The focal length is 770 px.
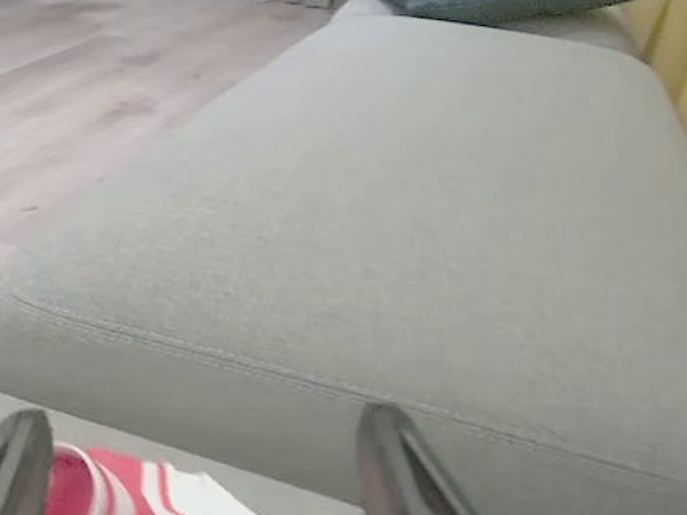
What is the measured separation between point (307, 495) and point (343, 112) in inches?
21.18

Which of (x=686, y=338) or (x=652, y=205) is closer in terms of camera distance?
(x=686, y=338)

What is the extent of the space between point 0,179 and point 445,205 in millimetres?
1143

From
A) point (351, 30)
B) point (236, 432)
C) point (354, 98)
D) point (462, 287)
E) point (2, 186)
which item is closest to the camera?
point (236, 432)

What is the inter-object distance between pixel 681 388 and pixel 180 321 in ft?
0.970

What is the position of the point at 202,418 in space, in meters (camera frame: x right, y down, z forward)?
(-0.085, 0.097, 0.452)

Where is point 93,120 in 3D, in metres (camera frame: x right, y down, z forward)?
(-0.607, -0.339, 1.854)

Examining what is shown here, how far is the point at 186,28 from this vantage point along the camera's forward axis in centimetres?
287.8

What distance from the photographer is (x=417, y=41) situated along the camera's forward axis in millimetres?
1202

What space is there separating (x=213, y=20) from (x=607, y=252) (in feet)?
8.949

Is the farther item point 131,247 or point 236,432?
point 131,247

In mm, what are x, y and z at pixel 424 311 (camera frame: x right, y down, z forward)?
(48, 34, 492)

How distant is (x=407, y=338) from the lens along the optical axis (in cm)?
47.3

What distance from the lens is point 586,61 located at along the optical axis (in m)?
1.239

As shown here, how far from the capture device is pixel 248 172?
0.641 m

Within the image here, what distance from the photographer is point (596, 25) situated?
1.591 m

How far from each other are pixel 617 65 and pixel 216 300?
0.966 meters

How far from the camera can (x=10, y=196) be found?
1.394 metres

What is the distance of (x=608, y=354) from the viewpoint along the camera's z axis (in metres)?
0.486

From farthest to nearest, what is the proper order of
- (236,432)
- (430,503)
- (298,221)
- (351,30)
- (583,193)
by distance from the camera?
(351,30) → (583,193) → (298,221) → (236,432) → (430,503)

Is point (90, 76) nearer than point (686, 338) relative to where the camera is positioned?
No

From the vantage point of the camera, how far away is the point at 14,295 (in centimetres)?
48.8

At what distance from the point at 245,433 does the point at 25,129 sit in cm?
151.2
